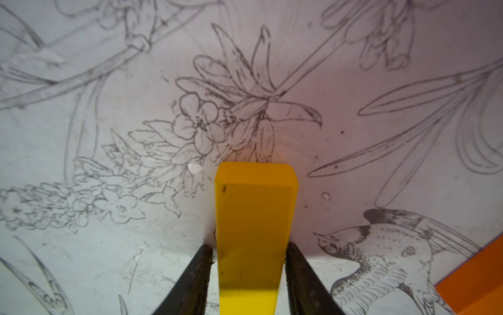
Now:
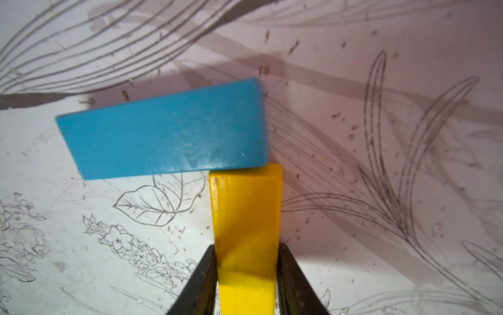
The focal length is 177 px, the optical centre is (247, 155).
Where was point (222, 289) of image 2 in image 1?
moved
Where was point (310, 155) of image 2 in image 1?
moved
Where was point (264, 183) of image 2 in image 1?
moved
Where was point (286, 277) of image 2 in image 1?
on the gripper
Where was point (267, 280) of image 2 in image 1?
moved
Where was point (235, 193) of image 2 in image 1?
moved
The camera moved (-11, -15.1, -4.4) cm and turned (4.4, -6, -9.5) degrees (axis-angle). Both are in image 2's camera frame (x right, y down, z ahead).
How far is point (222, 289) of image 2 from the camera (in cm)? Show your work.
Match in image 1: it moved, so can't triangulate
Depth by eye ~ 9.1 cm
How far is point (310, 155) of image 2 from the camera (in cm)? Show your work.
Match in image 1: it moved, so can't triangulate
Depth by eye ~ 8.0 cm
